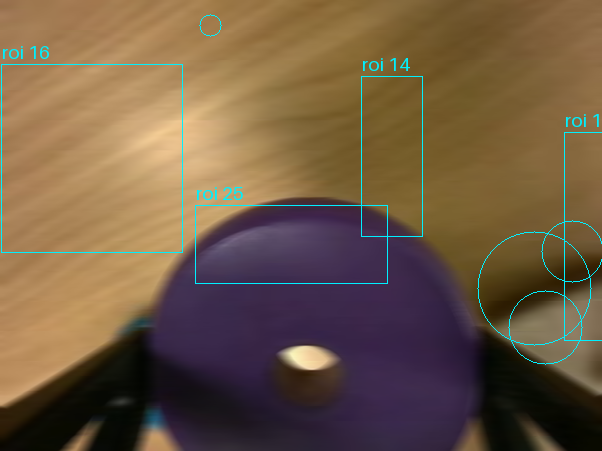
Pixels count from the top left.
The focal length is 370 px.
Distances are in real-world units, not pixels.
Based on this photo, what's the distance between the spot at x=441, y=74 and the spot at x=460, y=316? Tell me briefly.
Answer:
Around 15.7 centimeters, point to point.
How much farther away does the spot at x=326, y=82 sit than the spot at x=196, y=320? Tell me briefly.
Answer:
Approximately 11.7 centimeters.
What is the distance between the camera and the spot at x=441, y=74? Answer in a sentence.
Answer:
It's 19.2 centimeters away.
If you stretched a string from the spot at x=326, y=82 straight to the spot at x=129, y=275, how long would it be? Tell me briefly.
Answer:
Straight line: 15.8 centimeters.
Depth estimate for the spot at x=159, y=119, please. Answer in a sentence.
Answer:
I'd say 20.5 centimeters.
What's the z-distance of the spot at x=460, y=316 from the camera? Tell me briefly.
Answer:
Depth: 7.6 centimeters.
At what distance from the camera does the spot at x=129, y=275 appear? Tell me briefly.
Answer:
Close to 21.6 centimeters.
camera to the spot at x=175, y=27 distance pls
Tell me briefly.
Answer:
About 20.0 centimeters from the camera.
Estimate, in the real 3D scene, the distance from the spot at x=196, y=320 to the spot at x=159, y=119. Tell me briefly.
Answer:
roughly 15.9 centimeters
